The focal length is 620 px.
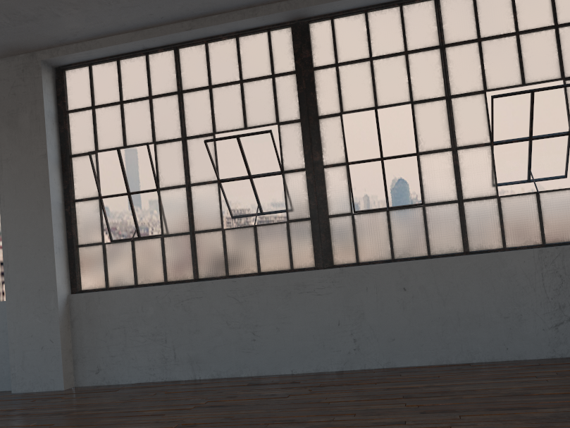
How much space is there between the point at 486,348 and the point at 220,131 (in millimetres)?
3031

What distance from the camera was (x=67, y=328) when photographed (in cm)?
590

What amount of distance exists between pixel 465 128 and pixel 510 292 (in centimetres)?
143

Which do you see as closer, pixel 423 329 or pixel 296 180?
pixel 423 329

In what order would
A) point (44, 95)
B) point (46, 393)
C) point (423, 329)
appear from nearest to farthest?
point (423, 329), point (46, 393), point (44, 95)

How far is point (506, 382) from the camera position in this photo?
13.8 feet

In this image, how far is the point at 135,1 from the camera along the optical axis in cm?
528

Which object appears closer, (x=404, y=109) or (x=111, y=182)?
(x=404, y=109)

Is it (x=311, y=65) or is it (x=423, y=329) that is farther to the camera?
(x=311, y=65)

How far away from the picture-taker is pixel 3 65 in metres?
6.14

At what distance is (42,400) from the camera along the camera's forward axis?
521 centimetres

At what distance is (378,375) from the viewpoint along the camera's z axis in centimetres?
495

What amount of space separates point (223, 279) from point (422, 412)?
2572 mm

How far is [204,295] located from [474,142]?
8.94ft

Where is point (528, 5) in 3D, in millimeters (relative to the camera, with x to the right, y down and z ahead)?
(2046, -1743, 5387)

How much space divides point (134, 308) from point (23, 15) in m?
2.74

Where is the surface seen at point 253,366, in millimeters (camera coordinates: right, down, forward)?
(-284, 1362, 5535)

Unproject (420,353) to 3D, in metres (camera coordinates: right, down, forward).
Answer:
(1.14, 1.17, 5.25)

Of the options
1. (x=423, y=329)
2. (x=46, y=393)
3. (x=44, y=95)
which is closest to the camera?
(x=423, y=329)

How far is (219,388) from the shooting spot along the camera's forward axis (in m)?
4.99

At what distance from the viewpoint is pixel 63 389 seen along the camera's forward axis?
571cm

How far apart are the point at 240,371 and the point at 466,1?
3784mm

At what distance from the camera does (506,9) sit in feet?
17.8
